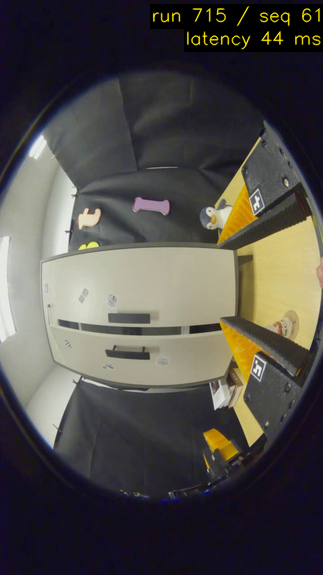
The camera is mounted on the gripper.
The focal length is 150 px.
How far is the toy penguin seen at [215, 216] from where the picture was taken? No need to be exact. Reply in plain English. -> Looking through the camera, the toy penguin seen at [215, 216] is about 23 inches away.
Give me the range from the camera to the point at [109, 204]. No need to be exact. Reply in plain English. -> The point at [109, 204] sits 38 inches from the camera.
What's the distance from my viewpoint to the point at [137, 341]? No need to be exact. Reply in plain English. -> The distance from the camera to the point at [137, 341] is 15 inches.
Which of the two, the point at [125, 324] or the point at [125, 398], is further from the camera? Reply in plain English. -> Out of the point at [125, 324] and the point at [125, 398], the one further from the camera is the point at [125, 398].
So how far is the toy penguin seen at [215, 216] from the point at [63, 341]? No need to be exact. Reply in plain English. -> The segment joining the toy penguin seen at [215, 216] and the point at [63, 341] has a length of 37 inches.
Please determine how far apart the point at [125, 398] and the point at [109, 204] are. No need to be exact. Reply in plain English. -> The Euclidean distance from the point at [125, 398] to the point at [109, 204] measures 65 inches.
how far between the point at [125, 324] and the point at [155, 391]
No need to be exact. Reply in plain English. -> Taking depth into account, the point at [125, 324] and the point at [155, 391] are 40 inches apart.
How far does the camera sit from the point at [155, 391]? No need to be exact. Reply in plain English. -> From the lens, the point at [155, 391] is about 41 inches away.
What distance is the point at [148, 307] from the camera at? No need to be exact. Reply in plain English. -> Along the camera's viewing axis, the point at [148, 307] is 17 inches out.
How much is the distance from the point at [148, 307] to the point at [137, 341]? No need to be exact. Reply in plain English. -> Measured in 3D, the distance from the point at [148, 307] to the point at [137, 341] is 4 inches.
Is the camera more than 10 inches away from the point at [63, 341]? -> yes
